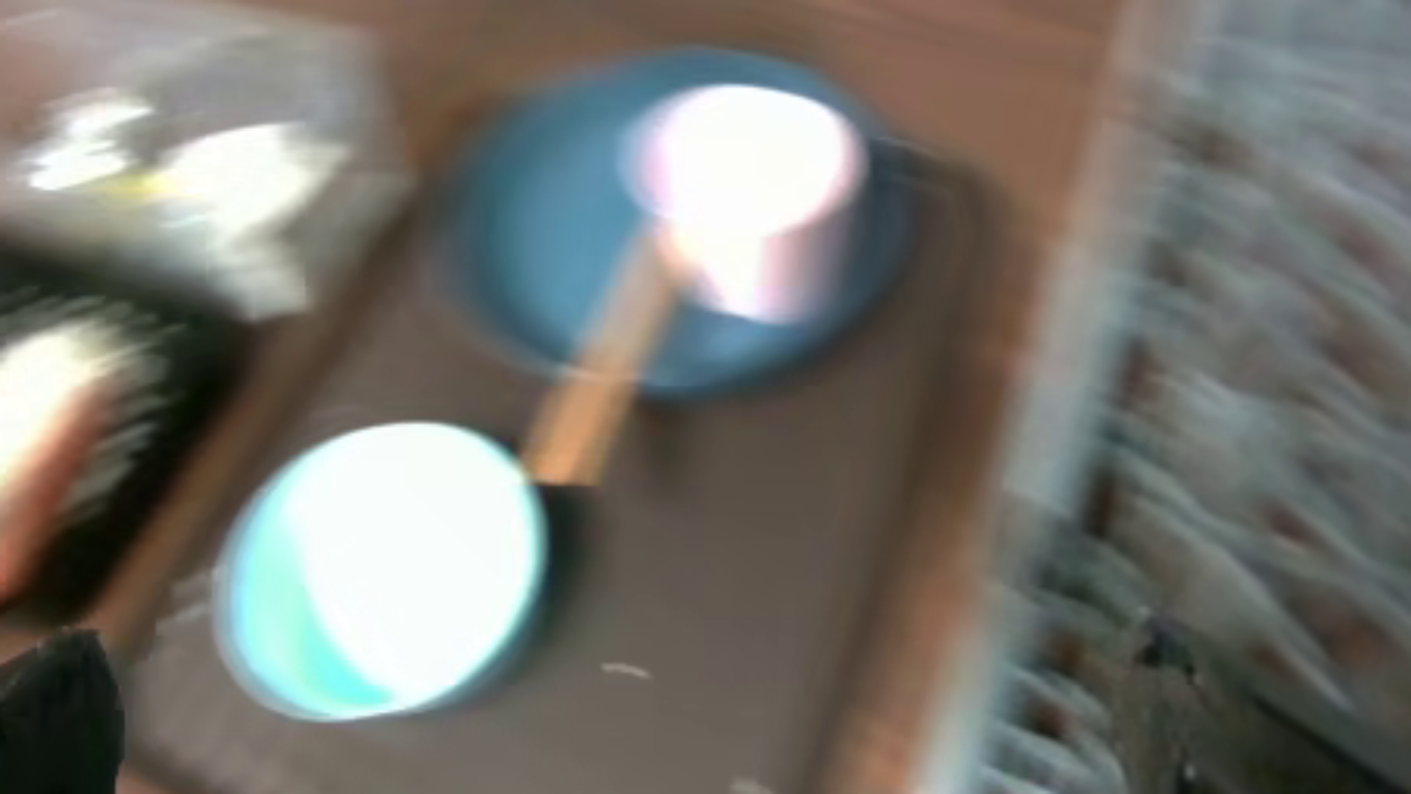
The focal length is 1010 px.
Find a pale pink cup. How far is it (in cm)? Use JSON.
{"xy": [745, 160], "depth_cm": 43.0}
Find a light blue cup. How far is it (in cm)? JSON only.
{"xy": [378, 568], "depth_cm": 44.0}
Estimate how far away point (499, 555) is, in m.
0.42
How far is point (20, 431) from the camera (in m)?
0.54
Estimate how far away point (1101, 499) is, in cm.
38.7
